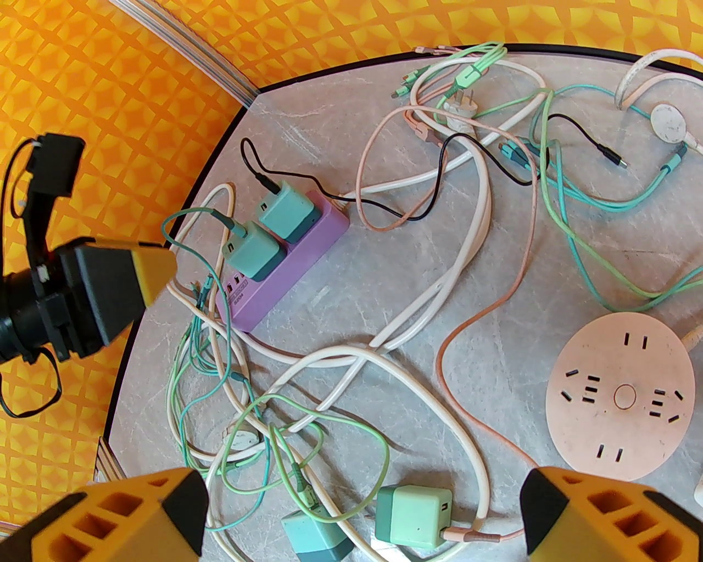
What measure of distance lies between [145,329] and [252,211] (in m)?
0.269

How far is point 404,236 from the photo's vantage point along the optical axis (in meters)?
0.309

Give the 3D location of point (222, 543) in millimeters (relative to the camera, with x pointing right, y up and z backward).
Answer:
(-134, -242, -289)

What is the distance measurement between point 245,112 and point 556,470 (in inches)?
29.01

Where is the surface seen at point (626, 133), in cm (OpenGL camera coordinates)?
(23.4, 14.6, -22.2)

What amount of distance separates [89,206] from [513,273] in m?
0.603

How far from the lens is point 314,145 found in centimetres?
42.8

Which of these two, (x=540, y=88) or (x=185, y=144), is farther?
(x=185, y=144)

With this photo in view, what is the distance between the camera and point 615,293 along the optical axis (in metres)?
0.202

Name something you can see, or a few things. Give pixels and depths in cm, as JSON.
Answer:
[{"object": "purple power strip", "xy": [289, 261], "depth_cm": 34.0}, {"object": "round pink socket", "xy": [617, 406], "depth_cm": 15.8}]

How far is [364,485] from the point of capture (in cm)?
25.2

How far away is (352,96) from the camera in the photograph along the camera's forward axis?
1.399 ft

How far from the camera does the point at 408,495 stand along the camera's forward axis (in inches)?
8.19

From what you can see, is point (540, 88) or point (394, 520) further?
point (540, 88)

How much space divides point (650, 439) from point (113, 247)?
12.66 inches

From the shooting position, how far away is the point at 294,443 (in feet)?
0.974

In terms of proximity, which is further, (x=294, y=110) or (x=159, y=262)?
(x=294, y=110)

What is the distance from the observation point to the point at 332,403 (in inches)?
11.12
